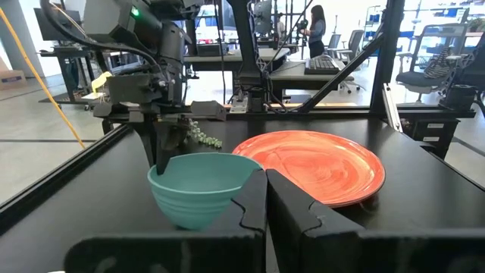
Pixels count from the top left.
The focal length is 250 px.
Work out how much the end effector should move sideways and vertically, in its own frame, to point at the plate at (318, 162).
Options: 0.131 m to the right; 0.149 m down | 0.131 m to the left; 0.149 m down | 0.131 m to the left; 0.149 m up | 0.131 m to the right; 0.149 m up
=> 0.131 m to the right; 0.149 m down
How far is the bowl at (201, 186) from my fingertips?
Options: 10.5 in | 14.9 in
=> 10.5 in
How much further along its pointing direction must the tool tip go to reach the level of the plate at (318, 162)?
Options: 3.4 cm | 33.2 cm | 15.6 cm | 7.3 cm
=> 33.2 cm
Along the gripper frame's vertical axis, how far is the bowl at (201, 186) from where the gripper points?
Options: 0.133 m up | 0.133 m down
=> 0.133 m down
